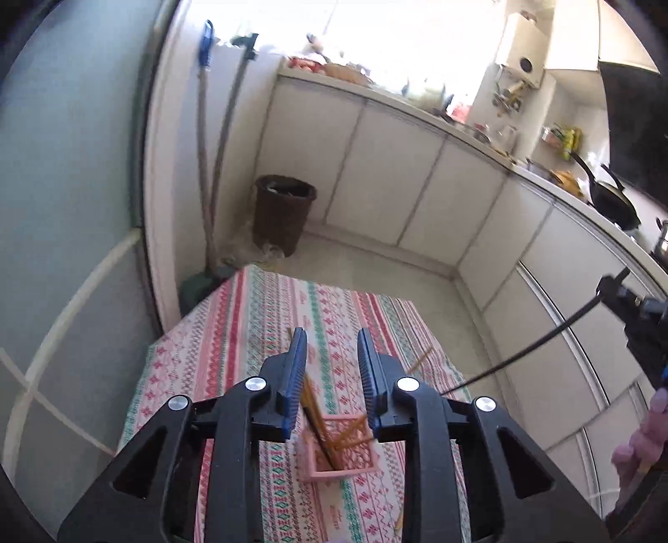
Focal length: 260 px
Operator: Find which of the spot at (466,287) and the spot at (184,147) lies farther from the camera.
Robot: the spot at (466,287)
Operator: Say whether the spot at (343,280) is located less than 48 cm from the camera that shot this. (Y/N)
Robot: N
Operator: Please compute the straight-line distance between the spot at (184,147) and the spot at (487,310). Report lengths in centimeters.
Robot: 127.3 cm
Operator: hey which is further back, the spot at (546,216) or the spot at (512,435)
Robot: the spot at (546,216)
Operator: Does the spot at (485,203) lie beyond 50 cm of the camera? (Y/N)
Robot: Y
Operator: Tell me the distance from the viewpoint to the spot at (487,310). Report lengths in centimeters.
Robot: 103.5 cm
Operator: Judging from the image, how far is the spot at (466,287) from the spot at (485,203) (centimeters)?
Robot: 46.3 cm
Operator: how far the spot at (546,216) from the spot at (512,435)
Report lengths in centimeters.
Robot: 111.1 cm
